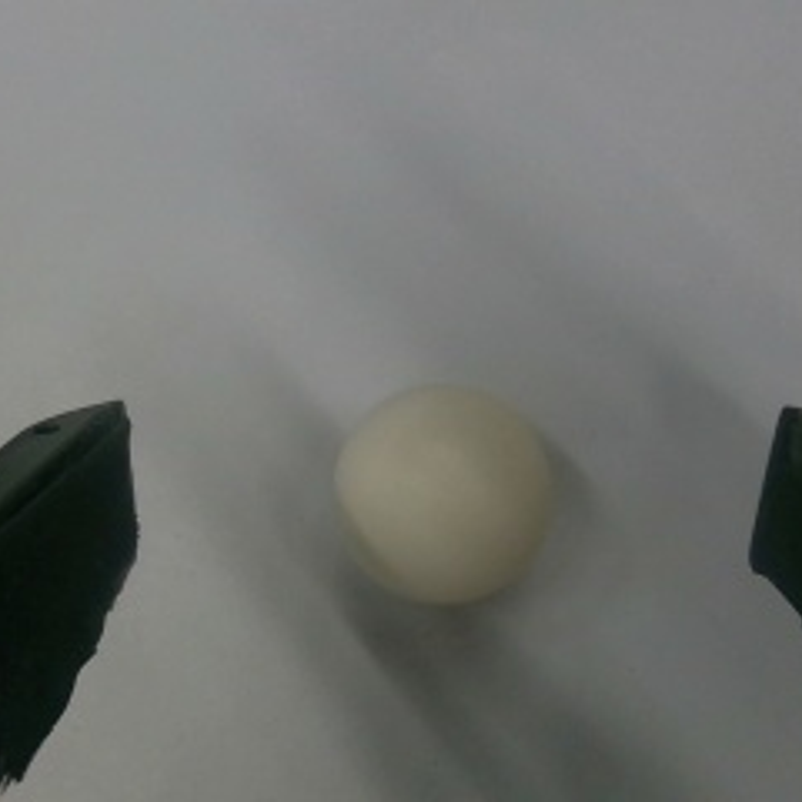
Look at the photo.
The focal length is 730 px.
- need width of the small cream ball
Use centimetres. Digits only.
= 3.8
